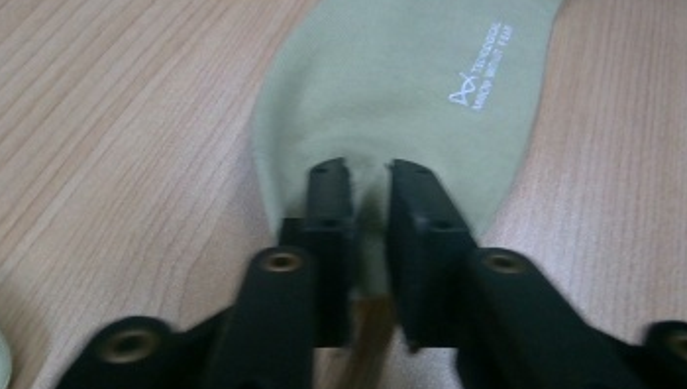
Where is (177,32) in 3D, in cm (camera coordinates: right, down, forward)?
(-5.7, -5.6, 14.3)

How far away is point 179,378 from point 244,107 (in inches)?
3.47

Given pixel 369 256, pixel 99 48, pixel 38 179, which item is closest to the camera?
pixel 369 256

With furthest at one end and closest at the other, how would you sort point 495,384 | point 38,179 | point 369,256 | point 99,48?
point 99,48, point 38,179, point 369,256, point 495,384

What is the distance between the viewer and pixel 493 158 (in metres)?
0.107

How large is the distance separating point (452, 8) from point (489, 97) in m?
0.044

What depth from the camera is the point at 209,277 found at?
4.19 inches

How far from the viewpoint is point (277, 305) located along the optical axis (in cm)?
6.2

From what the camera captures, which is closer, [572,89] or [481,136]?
[481,136]

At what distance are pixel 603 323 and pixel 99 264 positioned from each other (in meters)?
0.126

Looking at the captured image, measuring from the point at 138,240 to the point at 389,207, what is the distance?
67 millimetres

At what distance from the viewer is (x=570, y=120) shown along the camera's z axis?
0.437 feet

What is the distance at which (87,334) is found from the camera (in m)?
0.099

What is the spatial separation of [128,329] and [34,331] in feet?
0.193

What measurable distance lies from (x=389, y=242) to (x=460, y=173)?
2.7 cm

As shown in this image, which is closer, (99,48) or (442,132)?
(442,132)

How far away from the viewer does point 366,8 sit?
14.5cm

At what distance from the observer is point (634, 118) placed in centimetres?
13.5

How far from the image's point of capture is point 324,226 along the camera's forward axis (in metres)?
0.076

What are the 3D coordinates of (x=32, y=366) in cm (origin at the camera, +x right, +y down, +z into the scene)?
(-7.1, 3.9, 9.5)

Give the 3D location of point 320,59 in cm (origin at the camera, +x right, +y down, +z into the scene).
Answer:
(-0.7, -4.1, 12.9)

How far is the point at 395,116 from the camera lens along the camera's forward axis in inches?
4.46

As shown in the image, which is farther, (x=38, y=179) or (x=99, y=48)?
(x=99, y=48)
